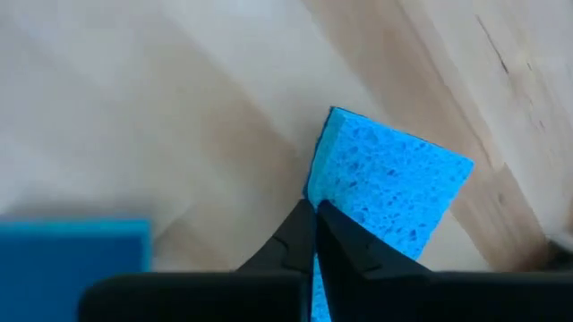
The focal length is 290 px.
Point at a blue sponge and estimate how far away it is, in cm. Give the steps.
Position in the image: (390, 178)
Edges: (316, 146), (444, 210)
Span in pixels = √((444 - 316)² + (210 - 146)²) = 143 px
True span ≈ 5.6 cm
Distance from the camera = focal length · true span / span in pixels = 290 · 5.6 / 143 = 11.4 cm
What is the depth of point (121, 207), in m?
0.13
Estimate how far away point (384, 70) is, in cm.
13.0
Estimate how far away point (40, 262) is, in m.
0.12
